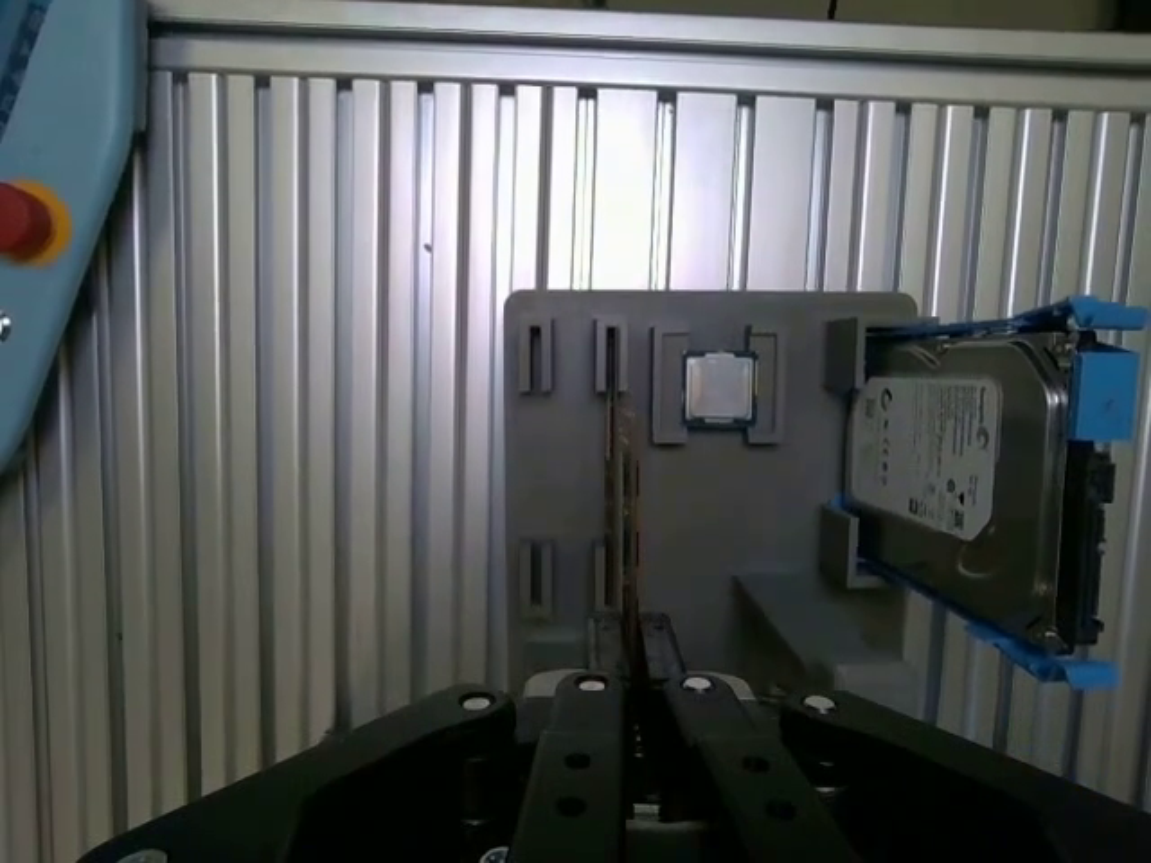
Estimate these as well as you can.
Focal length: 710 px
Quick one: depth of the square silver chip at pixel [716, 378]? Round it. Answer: 34 centimetres
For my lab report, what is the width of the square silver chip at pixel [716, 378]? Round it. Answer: 3 centimetres
